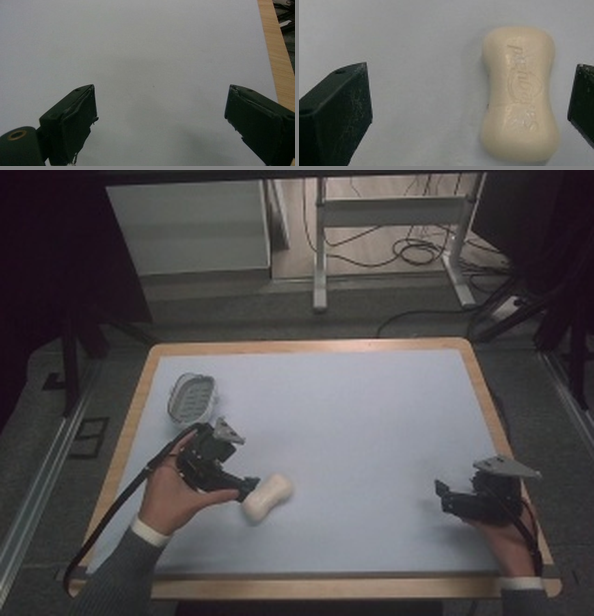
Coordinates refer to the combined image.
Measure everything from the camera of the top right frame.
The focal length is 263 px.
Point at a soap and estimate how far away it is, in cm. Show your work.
Pixel: (520, 90)
Endpoints: (519, 27), (519, 161)
Span in the image = 161 - 27 = 134 px
Physical span ≈ 8.9 cm
Depth = focal length * physical span / span in the image = 263 * 8.9 / 134 = 17.5 cm
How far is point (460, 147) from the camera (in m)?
0.192
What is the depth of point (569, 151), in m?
0.188
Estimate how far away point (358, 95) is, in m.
0.093
